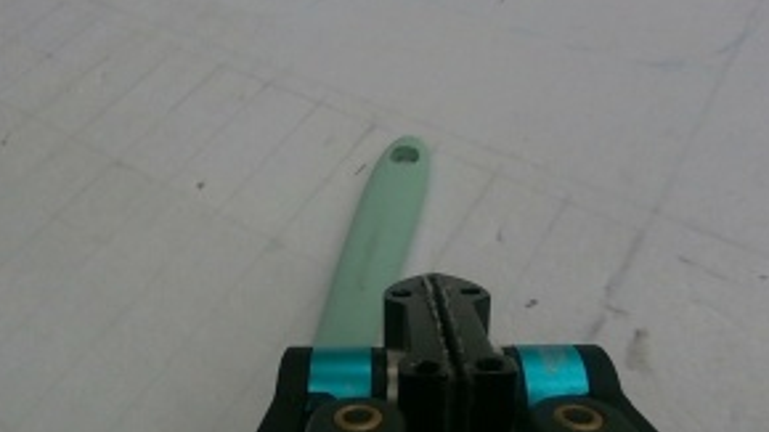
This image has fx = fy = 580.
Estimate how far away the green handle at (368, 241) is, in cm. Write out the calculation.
Actual size ≈ 1.6 cm
Edges: (348, 235), (406, 254)
Apparent size = √((406 - 348)² + (254 - 235)²) = 61 px
Distance from the camera = focal length × actual size / apparent size = 580 × 1.6 / 61 = 15.2 cm
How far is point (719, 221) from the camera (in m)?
0.143
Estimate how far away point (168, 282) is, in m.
0.144
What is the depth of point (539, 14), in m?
0.189
